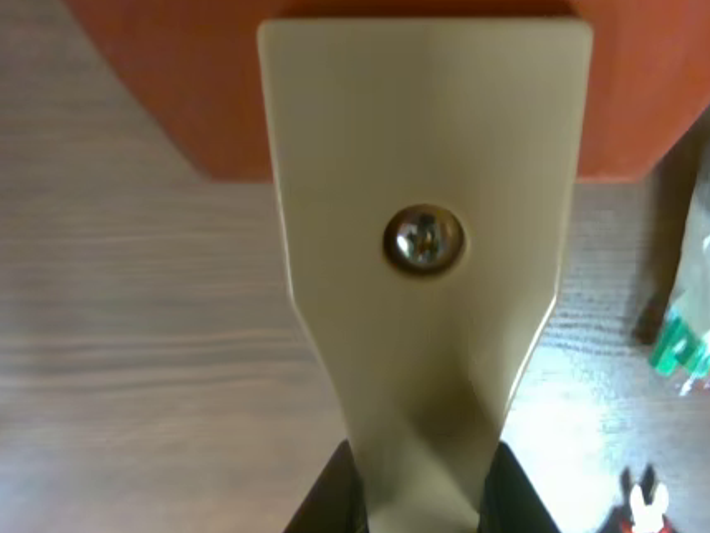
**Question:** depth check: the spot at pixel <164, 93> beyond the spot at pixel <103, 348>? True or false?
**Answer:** false

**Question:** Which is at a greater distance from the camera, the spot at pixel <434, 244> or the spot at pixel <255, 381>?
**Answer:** It's the spot at pixel <255, 381>.

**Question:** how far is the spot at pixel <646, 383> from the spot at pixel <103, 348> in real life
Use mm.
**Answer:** 242mm

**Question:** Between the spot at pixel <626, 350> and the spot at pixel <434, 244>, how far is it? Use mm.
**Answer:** The distance is about 207mm.

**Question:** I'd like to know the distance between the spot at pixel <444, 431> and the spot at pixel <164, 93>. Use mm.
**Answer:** About 54mm apart.

